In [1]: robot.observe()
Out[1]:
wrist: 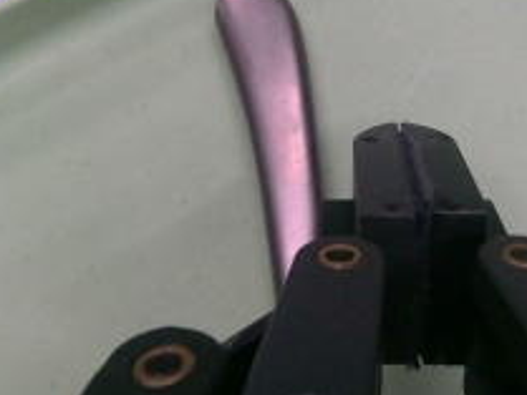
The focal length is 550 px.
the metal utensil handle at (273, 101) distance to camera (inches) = 4.9
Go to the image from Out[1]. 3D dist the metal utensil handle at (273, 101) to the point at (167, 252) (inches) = 1.6
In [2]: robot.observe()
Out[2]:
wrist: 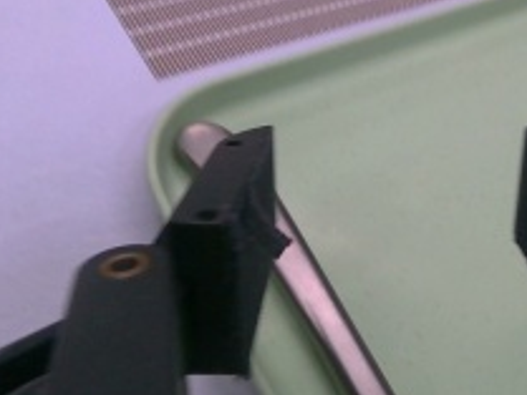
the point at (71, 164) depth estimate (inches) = 6.8
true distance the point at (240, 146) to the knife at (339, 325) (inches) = 2.5
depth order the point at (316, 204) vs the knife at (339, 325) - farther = point at (316, 204)
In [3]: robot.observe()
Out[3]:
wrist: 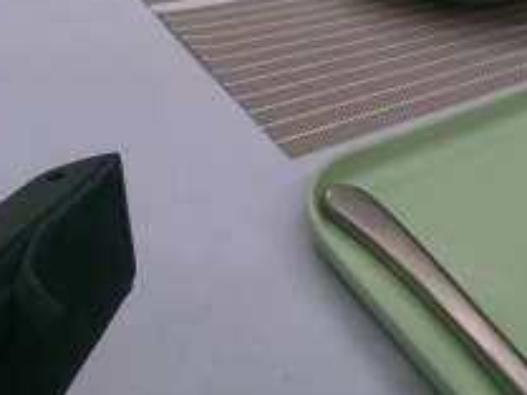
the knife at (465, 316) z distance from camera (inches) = 6.5
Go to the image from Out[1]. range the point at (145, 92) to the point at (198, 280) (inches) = 1.8
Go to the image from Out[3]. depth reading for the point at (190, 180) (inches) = 8.8
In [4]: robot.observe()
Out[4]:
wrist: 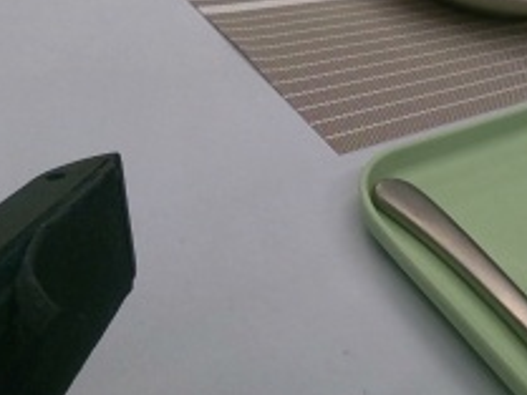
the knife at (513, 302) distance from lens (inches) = 6.8
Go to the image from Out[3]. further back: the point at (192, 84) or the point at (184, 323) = point at (192, 84)
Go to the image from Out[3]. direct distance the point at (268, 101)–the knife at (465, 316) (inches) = 5.7
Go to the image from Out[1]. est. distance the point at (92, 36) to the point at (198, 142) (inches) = 1.6
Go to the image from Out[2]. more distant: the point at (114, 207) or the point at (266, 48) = point at (266, 48)
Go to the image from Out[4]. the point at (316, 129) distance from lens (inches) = 10.1
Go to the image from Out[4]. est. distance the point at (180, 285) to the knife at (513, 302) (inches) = 4.3
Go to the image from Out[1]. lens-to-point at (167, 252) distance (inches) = 4.7
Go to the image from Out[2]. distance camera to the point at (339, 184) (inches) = 6.8
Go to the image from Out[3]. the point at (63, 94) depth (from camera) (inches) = 10.4
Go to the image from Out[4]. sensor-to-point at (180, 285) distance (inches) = 7.4
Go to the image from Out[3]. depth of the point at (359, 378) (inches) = 6.3
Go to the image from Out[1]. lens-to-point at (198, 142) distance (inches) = 5.0
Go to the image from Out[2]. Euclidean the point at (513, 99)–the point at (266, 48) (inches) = 3.9
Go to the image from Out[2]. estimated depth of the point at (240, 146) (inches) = 4.0
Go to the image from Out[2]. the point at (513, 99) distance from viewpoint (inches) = 8.0
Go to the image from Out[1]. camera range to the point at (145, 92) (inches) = 5.2
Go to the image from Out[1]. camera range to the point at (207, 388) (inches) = 2.2
